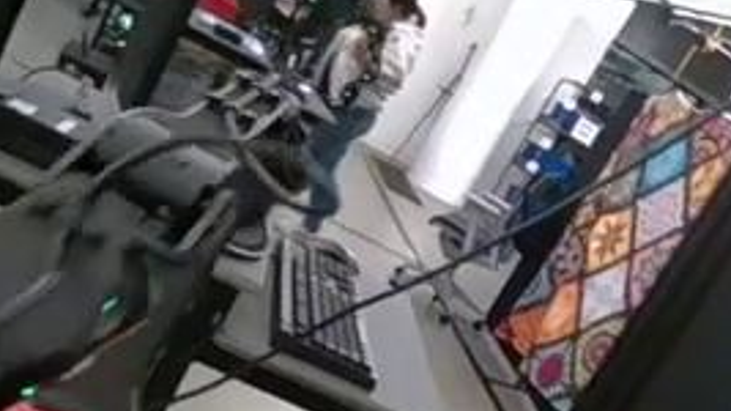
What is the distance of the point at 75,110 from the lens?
48.89 inches

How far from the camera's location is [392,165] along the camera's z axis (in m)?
5.781

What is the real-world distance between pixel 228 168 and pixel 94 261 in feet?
0.365

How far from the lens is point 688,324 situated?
684 millimetres

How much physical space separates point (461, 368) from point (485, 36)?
218.2 cm

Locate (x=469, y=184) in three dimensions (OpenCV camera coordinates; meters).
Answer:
(0.653, -0.117, 5.528)

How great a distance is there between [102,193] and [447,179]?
523.4 cm

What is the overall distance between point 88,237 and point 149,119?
0.106 m

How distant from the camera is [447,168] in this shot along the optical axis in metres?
5.593

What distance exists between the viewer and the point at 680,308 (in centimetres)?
68.0

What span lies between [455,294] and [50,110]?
13.659 feet

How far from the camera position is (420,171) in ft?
18.704

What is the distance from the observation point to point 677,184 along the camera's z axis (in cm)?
375.7

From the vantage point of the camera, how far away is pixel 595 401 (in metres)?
0.700

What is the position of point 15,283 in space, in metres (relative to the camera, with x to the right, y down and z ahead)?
(-0.149, 0.034, 0.385)

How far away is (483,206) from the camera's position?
18.022ft

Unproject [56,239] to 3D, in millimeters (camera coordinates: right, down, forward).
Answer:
(-131, 15, 385)
